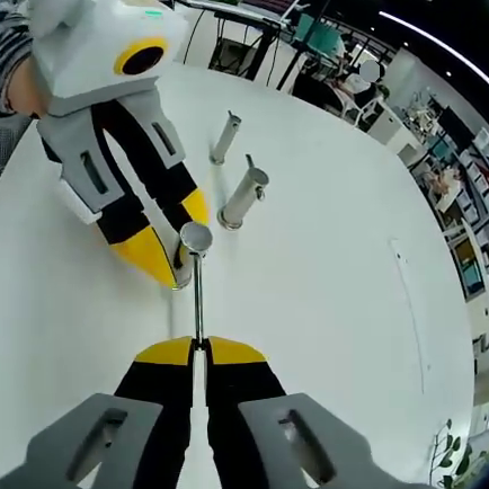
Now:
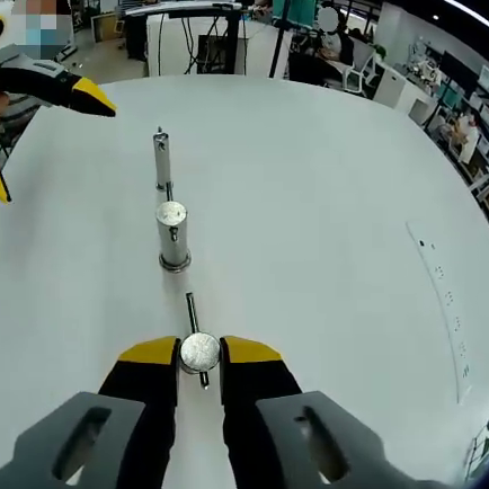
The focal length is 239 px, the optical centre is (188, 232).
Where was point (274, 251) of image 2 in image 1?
[299, 229]
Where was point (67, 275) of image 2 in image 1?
hidden
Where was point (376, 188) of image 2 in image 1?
[368, 205]
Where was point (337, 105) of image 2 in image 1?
[343, 132]
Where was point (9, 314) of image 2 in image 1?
[51, 245]
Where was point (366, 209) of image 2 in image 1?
[360, 217]
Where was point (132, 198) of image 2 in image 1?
[188, 161]
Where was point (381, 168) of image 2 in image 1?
[372, 191]
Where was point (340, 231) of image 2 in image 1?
[342, 228]
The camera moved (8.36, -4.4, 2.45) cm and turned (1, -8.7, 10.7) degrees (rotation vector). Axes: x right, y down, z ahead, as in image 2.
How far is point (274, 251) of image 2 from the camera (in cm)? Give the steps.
Match in image 1: (299, 229)
Lens distortion: too large to triangulate
Depth: about 21.0 cm
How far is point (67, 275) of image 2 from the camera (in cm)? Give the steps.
Match in image 1: hidden, so can't triangulate
Depth: about 19.1 cm
